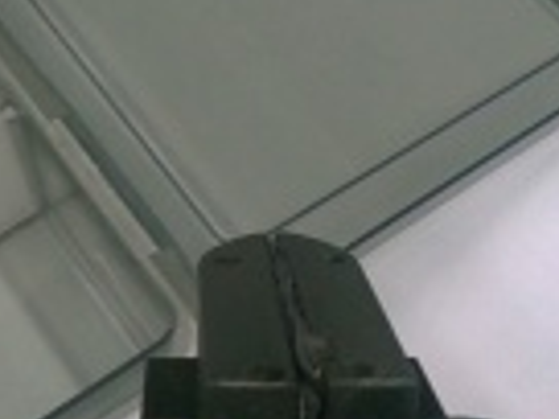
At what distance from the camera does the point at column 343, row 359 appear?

Somewhere near 80 mm.

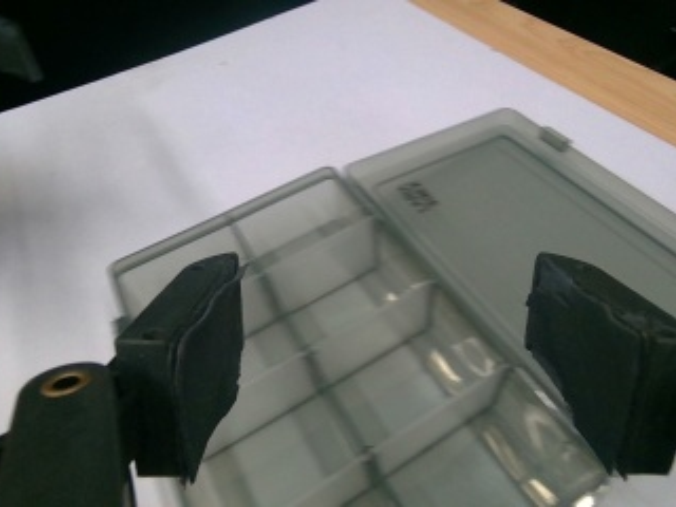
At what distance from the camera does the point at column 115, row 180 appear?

Somewhere near 340 mm.

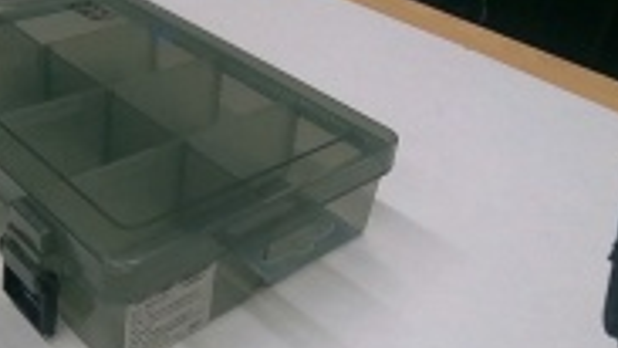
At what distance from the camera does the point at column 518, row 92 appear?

Somewhere near 448 mm.

